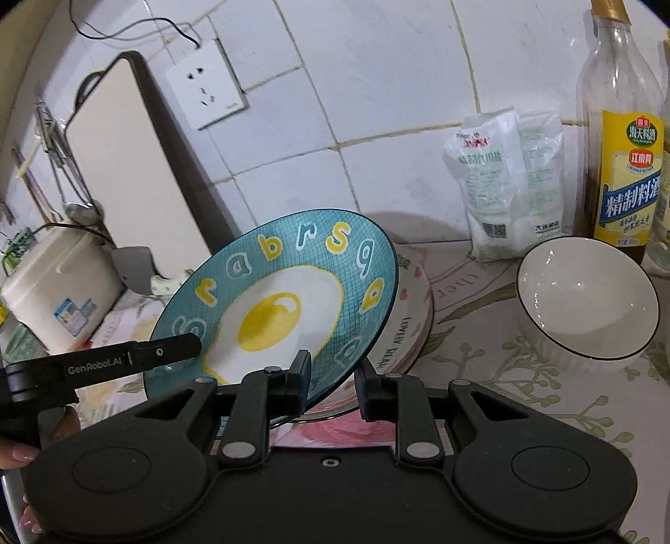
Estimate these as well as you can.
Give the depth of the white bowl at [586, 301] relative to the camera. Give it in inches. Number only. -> 7.6
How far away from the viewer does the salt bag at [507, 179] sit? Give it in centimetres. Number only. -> 21.6
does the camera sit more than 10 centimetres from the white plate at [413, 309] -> Yes
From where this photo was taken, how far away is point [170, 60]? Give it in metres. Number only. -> 0.255
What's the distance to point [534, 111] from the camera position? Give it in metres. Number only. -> 0.184
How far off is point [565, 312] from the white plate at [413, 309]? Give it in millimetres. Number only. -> 132
